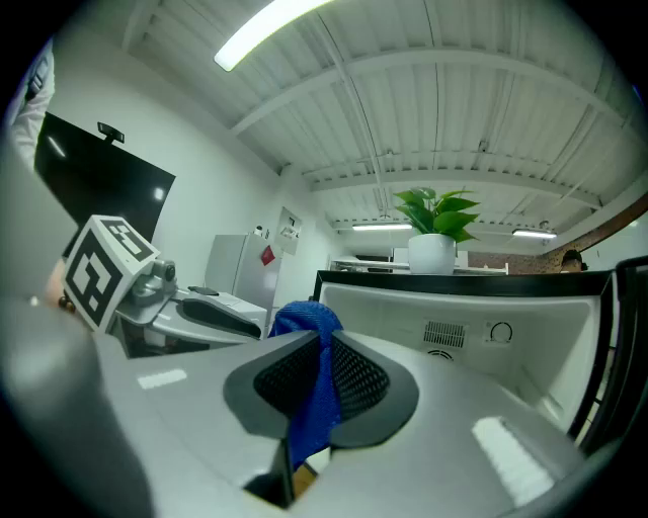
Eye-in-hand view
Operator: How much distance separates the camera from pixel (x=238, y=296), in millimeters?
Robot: 1118
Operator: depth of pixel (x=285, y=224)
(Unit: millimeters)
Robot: 2173
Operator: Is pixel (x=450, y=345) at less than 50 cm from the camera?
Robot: yes
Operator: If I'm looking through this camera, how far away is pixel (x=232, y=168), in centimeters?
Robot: 146.9
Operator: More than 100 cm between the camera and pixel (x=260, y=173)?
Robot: yes
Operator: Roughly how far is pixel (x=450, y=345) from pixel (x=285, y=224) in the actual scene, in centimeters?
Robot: 222.0
